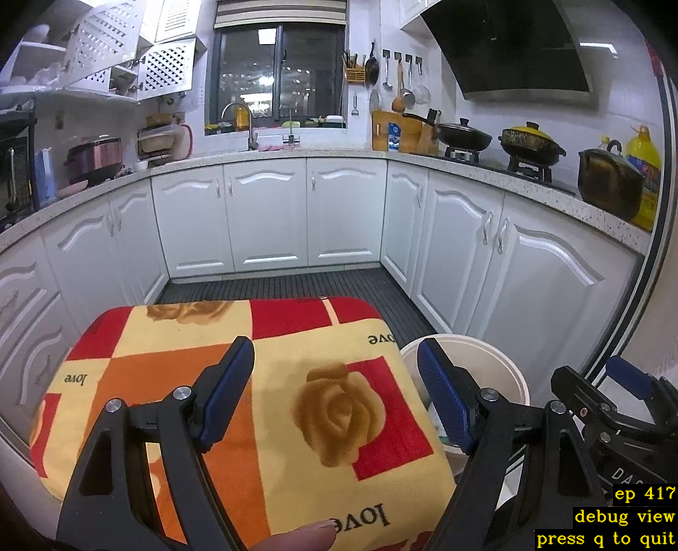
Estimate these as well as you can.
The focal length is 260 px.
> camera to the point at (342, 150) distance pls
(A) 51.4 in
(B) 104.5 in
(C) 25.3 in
A
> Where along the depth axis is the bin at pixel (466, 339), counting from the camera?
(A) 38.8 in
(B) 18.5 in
B
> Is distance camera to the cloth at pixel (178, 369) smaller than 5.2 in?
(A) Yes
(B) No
B
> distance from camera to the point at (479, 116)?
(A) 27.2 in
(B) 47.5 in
B
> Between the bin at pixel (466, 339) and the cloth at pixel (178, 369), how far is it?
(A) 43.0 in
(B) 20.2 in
B
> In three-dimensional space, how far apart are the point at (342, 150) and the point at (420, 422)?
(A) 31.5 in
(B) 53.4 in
B
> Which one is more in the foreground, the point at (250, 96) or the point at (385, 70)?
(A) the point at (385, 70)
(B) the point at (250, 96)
A
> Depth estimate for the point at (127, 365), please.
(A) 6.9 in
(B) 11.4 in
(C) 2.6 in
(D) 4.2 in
B
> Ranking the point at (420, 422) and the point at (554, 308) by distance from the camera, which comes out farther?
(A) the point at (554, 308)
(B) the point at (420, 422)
A
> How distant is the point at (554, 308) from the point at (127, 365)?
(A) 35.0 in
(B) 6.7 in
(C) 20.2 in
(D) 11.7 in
A
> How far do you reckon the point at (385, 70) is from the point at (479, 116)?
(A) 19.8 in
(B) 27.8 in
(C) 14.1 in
B
